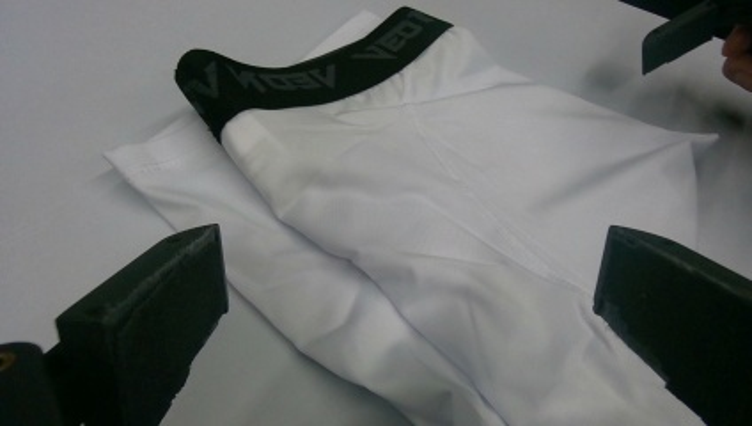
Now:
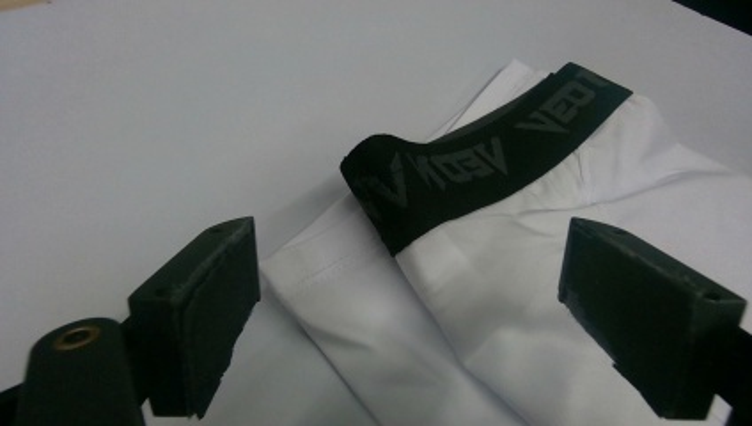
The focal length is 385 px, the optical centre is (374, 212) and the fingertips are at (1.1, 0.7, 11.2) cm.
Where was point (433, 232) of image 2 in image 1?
[242, 115]
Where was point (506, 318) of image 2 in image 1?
[311, 179]
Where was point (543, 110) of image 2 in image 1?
[378, 44]
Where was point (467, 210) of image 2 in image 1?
[281, 105]
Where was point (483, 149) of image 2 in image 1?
[317, 73]
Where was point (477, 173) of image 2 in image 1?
[304, 86]
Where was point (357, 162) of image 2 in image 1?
[184, 72]
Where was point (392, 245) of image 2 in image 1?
[215, 132]
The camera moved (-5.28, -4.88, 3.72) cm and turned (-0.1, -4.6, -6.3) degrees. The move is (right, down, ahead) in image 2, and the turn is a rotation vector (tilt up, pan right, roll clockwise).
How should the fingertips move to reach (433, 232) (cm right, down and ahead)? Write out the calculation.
Same point in image 1: (242, 115)
Lens distortion: small
Without the rotation = (242, 115) rotated by (0.1, 4.6, 6.3) degrees = (287, 105)
Parallax in x = 287 − 433 = -146 px
Pixels from centre = 287 − 374 = -87 px
Depth = (focal length × move right − pixels from centre × move ahead) / parallax = (385 × (-5.28) − (-87) × 3.72) / (-146) = (-2032.8 − (-323.64)) / (-146) = -1709.16 / (-146) = 11.7 cm
Right of the camera = (x − centre x) × depth / focal length = (433 − 374) × 11.7 / 385 = 1.8 cm
Down from the camera = (y − centre y) × depth / focal length = (232 − 212) × 11.7 / 385 = 0.6 cm
From the fingertips = (right, down, depth) − fingertips = (1.8, 0.6, 11.7) − (1.1, 0.7, 11.2) = (0.7, -0.1, 0.5) cm
Would the fingertips close on that exact spot? yes
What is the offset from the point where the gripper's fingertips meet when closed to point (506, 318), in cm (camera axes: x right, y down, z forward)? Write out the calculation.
Same point in image 1: (311, 179)
Lens distortion: small
Without the rotation = (311, 179) rotated by (0.1, 4.6, 6.3) degrees = (346, 174)
Parallax in x = 346 − 506 = -160 px
Pixels from centre = 346 − 374 = -28 px
Depth = (focal length × move right − pixels from centre × move ahead) / parallax = (385 × (-5.28) − (-28) × 3.72) / (-160) = (-2032.8 − (-104.16)) / (-160) = -1928.64 / (-160) = 12.1 cm
Right of the camera = (x − centre x) × depth / focal length = (506 − 374) × 12.1 / 385 = 4.1 cm
Down from the camera = (y − centre y) × depth / focal length = (318 − 212) × 12.1 / 385 = 3.3 cm
From the fingertips = (right, down, depth) − fingertips = (4.1, 3.3, 12.1) − (1.1, 0.7, 11.2) = (3.0, 2.6, 0.9) cm
Would the fingertips close on that exact spot? no
